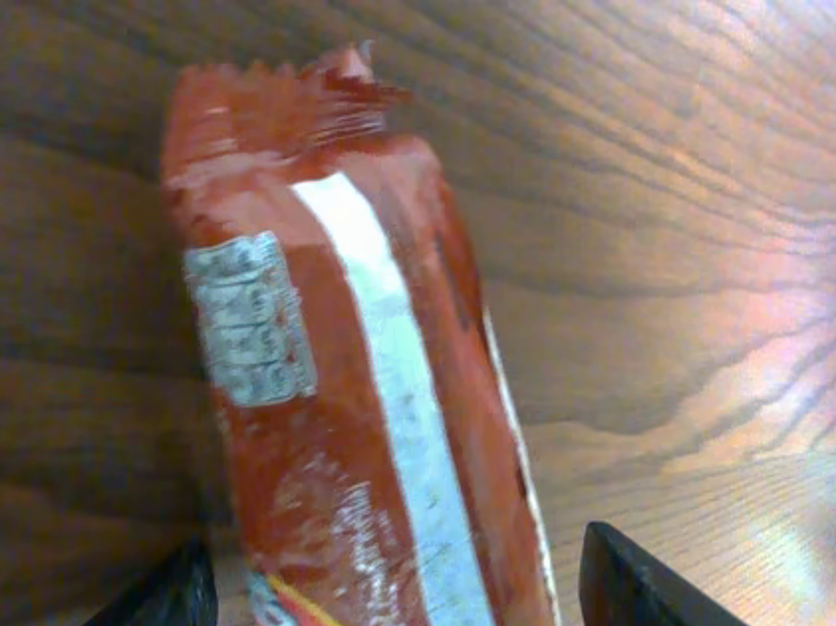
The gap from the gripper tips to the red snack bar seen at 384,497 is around 2.5 cm.
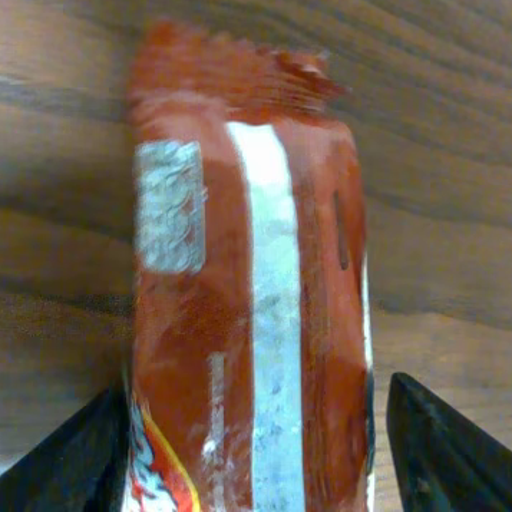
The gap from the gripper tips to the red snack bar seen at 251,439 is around 1.9 cm.
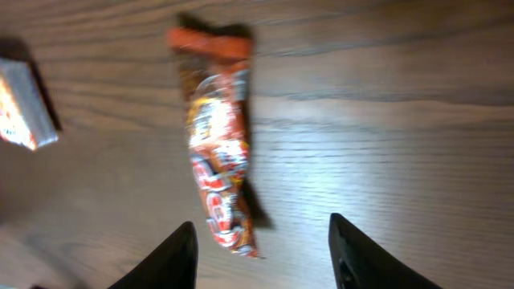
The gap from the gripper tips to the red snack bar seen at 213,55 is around 10.3 cm.
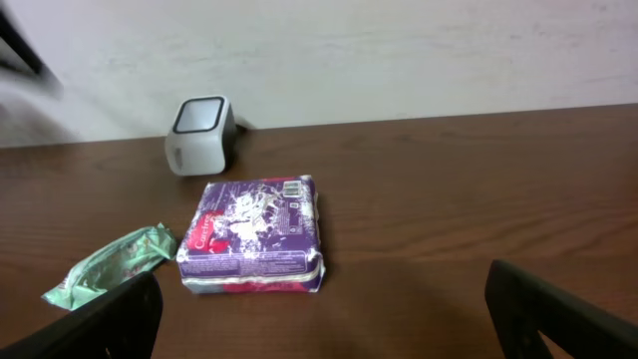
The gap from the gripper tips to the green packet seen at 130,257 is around 30.5 cm.
